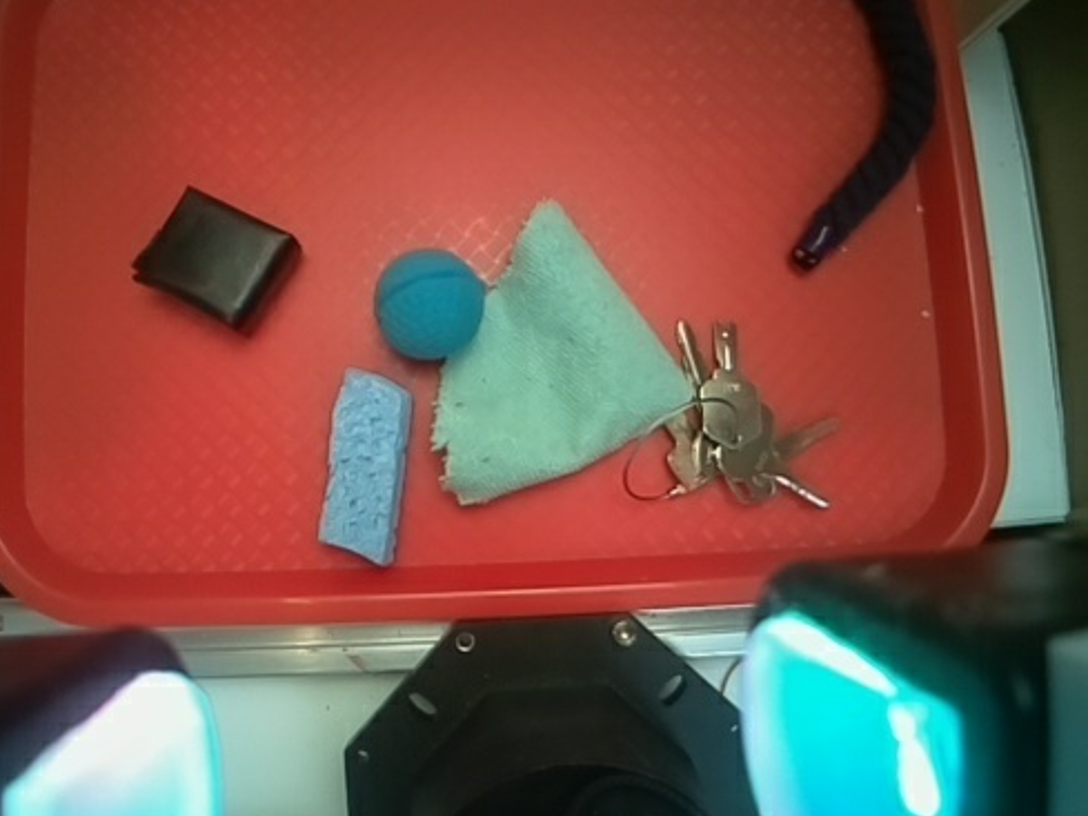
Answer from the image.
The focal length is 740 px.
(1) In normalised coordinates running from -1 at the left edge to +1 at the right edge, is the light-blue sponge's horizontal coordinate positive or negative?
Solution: negative
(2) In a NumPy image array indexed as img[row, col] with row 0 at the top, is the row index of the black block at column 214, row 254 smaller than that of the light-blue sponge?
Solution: yes
